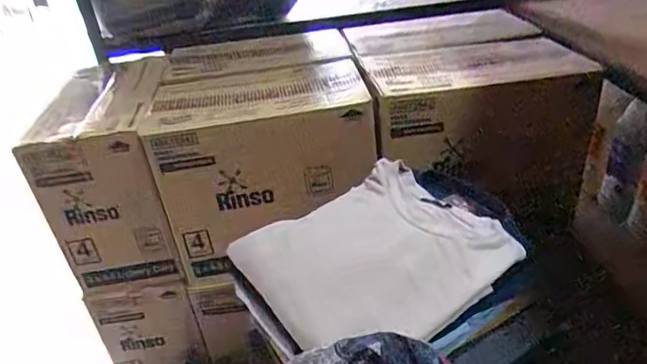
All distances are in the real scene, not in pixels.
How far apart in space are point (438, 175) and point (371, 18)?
74.3cm

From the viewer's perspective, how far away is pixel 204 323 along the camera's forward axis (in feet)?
3.51

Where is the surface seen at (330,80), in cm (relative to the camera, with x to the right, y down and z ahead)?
(1.3, -18.2, 91.1)

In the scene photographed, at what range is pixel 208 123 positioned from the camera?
836 mm

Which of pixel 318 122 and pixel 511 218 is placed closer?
pixel 511 218

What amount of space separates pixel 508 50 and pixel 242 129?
1.742 ft

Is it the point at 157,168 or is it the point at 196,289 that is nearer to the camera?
the point at 157,168

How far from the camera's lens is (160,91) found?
3.293 feet

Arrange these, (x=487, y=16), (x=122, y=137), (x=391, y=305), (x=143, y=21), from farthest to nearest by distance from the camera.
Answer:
1. (x=143, y=21)
2. (x=487, y=16)
3. (x=122, y=137)
4. (x=391, y=305)

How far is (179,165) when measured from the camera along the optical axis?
86.5cm

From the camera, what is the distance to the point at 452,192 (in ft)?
2.45

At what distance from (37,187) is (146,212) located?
0.630ft

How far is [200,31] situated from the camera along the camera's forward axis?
1.32m

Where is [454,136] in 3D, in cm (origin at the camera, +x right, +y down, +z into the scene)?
(23.3, -8.0, 90.2)

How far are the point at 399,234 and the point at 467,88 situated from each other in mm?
354

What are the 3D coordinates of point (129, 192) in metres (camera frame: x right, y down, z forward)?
(-0.343, 0.018, 0.897)

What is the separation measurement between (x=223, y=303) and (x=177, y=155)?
0.35 m

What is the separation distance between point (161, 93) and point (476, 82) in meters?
0.60

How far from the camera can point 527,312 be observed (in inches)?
26.42

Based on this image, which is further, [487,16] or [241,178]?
[487,16]

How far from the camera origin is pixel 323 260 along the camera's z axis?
0.68 metres

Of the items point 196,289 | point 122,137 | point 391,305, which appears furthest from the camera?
point 196,289

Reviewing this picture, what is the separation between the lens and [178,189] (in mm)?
890
